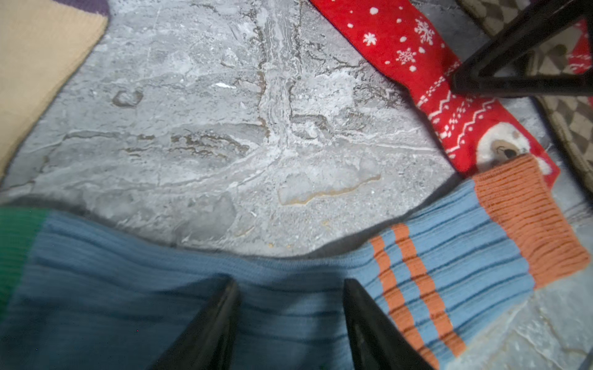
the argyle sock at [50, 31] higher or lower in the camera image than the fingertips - higher
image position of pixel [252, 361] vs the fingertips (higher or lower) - lower
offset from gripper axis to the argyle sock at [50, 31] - left 0.13m, up 0.10m
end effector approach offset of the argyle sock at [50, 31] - 0.07m
